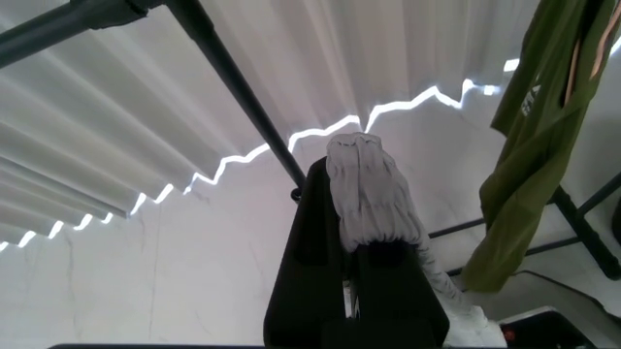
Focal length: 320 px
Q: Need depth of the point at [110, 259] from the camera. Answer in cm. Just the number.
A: 154.4
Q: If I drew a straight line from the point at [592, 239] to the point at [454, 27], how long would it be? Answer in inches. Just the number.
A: 32.9
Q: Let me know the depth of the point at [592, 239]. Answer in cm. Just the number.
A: 96.9
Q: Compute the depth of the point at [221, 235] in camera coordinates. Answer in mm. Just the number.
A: 1417
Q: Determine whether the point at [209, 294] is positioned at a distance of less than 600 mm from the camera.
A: No
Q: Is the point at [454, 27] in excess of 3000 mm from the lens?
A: No
